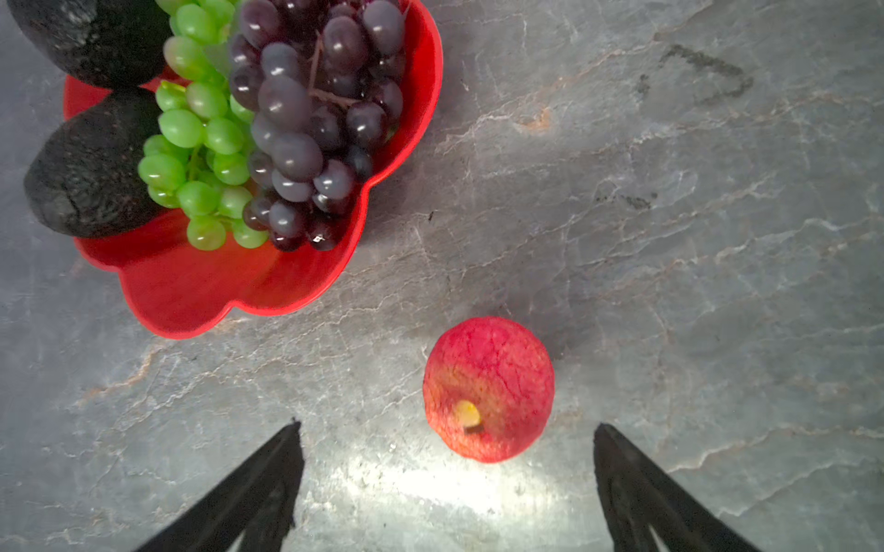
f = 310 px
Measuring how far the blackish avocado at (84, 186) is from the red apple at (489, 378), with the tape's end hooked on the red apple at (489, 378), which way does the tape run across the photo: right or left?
Left.
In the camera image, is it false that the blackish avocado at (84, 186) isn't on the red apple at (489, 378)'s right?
No.
